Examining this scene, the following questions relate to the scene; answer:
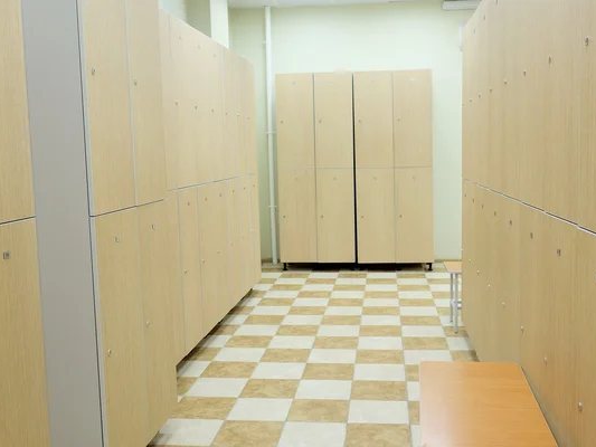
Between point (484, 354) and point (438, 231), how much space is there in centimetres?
459

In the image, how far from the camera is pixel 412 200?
838 centimetres

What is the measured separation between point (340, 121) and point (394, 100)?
70 centimetres

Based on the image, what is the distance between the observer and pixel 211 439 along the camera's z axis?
3758 mm

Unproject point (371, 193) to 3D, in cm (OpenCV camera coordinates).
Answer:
(91, -37, 845)

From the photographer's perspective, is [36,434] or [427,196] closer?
[36,434]

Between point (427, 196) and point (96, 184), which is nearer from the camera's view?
point (96, 184)

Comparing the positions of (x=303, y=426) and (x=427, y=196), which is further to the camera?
(x=427, y=196)

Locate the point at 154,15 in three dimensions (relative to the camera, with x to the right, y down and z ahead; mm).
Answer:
(-736, -1073, 3548)

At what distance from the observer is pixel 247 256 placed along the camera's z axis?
702cm

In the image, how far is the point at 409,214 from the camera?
8.39 metres

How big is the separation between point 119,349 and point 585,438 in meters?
1.94

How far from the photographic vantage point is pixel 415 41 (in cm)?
874

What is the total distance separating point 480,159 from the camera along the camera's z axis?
4611 millimetres

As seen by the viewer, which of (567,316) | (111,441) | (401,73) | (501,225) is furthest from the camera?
(401,73)

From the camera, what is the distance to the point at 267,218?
9.23 metres

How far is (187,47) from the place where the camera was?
16.5 feet

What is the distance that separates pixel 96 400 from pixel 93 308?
390 millimetres

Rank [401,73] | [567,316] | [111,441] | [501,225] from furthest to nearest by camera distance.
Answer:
[401,73]
[501,225]
[111,441]
[567,316]

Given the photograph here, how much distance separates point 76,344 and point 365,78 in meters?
6.18

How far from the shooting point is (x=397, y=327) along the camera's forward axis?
594 cm

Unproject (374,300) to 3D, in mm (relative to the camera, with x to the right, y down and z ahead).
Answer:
(780, 785, 7022)

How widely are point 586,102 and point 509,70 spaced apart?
1.55m
